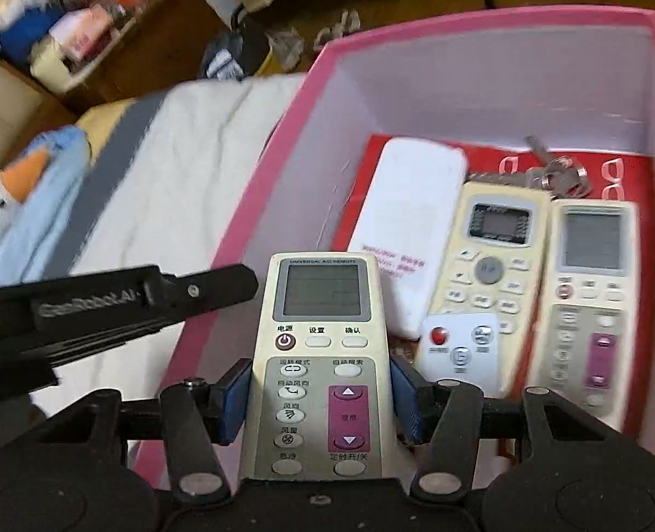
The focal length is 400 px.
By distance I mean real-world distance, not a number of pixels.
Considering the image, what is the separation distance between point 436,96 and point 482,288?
12.9 centimetres

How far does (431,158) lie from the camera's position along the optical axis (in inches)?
9.63

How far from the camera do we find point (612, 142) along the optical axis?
8.12 inches

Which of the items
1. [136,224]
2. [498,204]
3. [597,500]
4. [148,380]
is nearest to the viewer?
[597,500]

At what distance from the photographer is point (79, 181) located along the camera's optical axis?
60.9 centimetres

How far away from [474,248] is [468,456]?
171 mm

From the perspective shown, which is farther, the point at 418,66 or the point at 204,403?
the point at 418,66

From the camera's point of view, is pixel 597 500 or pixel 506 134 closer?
pixel 597 500

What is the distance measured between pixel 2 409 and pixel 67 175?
24.97 inches

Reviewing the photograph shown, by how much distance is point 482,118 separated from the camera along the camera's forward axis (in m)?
0.243

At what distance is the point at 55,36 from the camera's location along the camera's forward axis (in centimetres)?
68.6

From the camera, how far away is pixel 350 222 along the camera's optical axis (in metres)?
0.256

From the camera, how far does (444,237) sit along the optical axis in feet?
0.742

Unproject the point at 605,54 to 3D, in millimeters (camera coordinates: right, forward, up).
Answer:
(147, 155, 113)

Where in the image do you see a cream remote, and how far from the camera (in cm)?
(319, 361), 12.3 cm

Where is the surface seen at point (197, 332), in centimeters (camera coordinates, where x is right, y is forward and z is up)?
(-6.1, 18.2, -3.1)

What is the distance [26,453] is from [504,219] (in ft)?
0.765

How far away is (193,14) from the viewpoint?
2.934 feet
